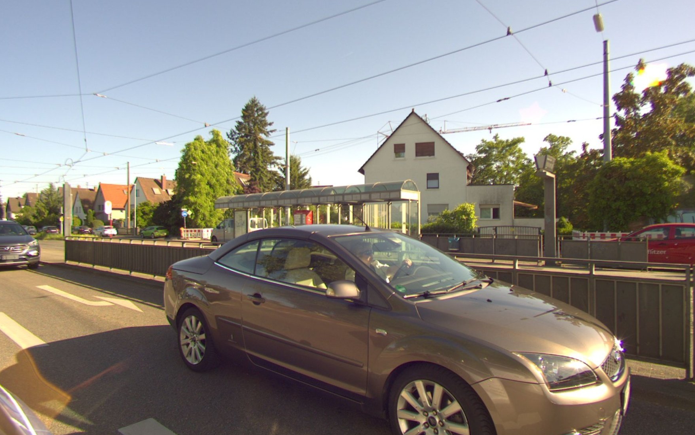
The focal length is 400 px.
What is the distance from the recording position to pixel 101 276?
35.7ft

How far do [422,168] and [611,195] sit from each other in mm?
18134

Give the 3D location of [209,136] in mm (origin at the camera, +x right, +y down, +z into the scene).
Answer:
(-17359, -9826, 49129)

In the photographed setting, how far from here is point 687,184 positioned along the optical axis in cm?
2179

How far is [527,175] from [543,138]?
36.1ft

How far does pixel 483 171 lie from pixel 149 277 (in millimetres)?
53069

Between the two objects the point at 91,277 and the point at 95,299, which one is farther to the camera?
the point at 91,277

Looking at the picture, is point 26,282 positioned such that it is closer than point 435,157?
Yes

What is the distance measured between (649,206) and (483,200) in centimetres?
1620

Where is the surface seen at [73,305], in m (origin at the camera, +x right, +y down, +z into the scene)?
(-4.96, 1.55, 7.03)

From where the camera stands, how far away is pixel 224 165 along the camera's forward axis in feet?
161

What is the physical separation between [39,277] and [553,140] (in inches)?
1790

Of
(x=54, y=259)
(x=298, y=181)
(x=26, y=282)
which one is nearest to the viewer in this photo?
(x=26, y=282)

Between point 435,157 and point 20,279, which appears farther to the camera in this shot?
point 435,157

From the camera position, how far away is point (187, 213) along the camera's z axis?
43726mm

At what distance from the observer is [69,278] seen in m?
11.1

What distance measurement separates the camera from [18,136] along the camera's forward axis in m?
17.2

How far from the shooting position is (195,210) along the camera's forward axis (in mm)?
44164

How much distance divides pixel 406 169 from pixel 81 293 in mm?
30845

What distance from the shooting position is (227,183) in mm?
49260

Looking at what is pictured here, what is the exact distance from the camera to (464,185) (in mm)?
35319

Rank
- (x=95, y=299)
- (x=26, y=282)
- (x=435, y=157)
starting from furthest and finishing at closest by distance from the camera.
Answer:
(x=435, y=157), (x=26, y=282), (x=95, y=299)

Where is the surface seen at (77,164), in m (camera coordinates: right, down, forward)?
(-15.84, -3.06, 22.80)
